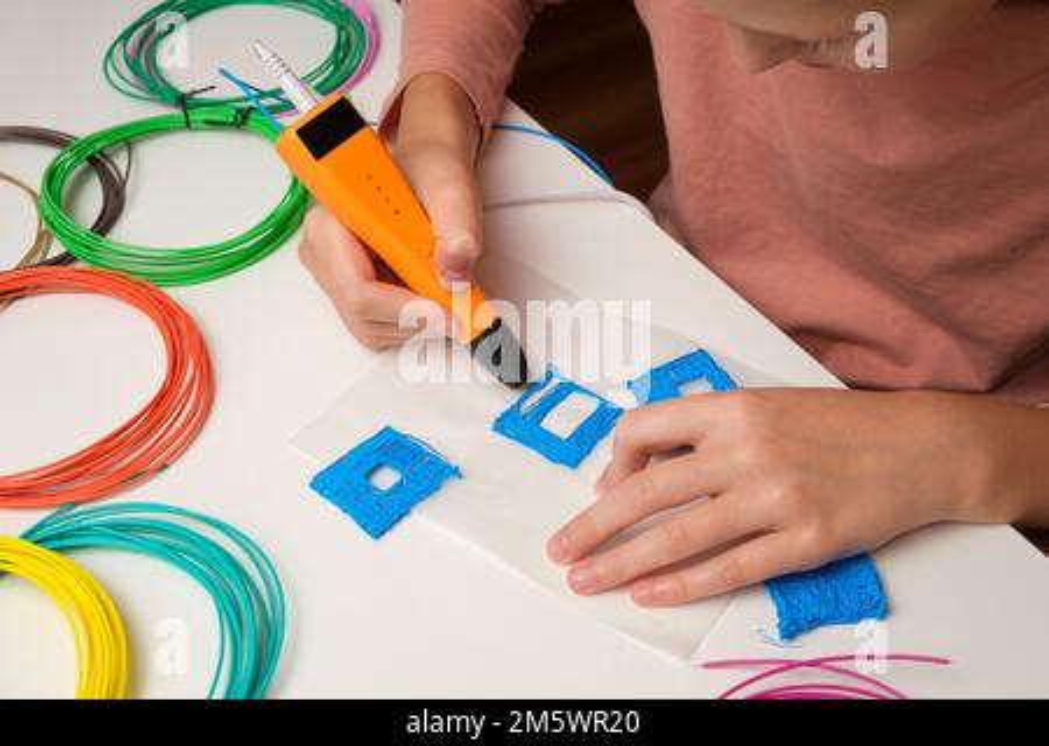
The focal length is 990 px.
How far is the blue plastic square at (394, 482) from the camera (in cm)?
59.7
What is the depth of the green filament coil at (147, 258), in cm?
72.8
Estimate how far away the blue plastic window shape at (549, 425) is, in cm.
62.8
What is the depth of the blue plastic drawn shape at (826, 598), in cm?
54.8
